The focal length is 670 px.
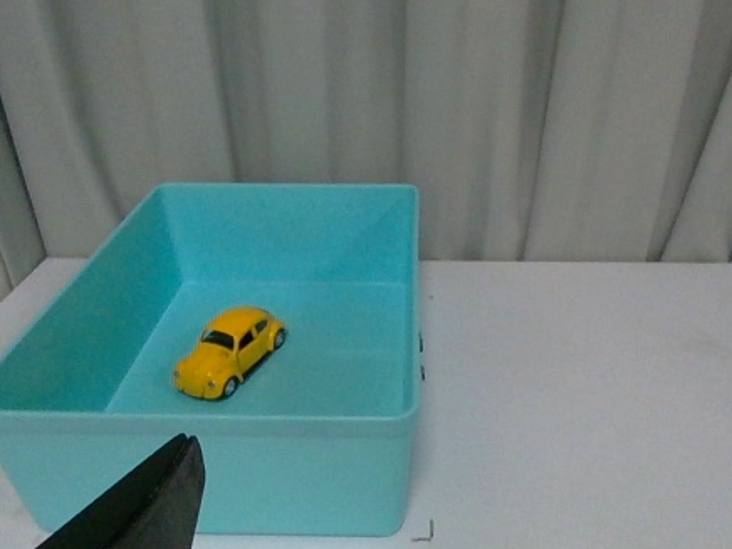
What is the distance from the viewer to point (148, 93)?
58.9 cm

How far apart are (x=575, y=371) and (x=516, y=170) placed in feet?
0.62

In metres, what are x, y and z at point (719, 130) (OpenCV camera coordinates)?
(0.316, -0.129, 0.585)

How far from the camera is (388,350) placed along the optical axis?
564 mm

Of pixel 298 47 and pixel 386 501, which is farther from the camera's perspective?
pixel 298 47

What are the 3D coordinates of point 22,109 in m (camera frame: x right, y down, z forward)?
(-0.294, -0.141, 0.593)

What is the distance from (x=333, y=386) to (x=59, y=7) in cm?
38.0

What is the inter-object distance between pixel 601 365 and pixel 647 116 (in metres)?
0.22

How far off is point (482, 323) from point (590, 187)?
0.16 meters

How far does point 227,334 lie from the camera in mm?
496

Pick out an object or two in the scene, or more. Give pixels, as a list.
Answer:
- bin [287,474]

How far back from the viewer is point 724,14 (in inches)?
21.73

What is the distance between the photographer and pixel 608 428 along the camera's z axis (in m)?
0.47

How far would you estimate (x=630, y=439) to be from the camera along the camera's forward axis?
463 mm

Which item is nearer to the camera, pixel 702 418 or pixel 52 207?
pixel 702 418

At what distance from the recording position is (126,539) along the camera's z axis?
0.255 feet

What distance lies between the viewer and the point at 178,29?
54.9 cm
